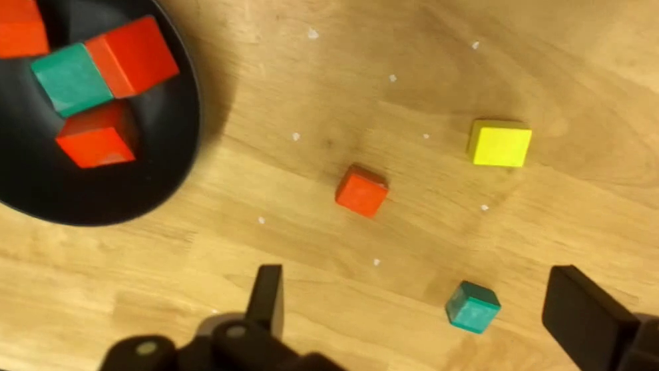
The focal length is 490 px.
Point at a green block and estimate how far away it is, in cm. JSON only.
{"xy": [67, 74], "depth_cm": 30.7}
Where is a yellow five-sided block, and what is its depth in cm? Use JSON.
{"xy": [499, 144], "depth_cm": 34.7}
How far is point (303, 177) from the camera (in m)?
0.379
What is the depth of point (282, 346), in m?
0.109
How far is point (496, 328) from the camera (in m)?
0.461
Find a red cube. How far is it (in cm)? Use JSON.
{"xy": [97, 138], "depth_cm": 32.0}
